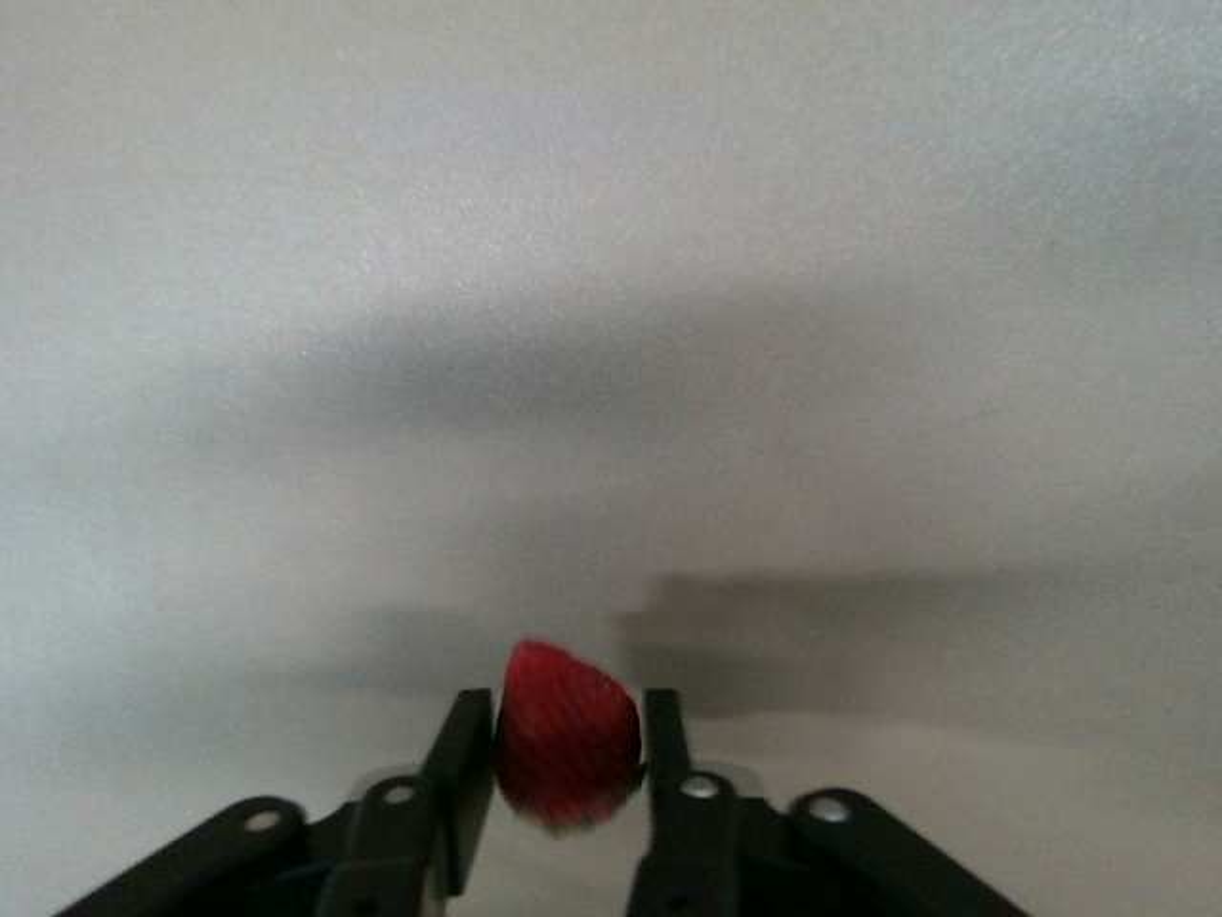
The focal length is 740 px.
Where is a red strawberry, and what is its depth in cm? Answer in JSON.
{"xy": [566, 725], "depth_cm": 14.4}
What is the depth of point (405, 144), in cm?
16.7
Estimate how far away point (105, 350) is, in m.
0.215
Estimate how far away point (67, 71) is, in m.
0.191
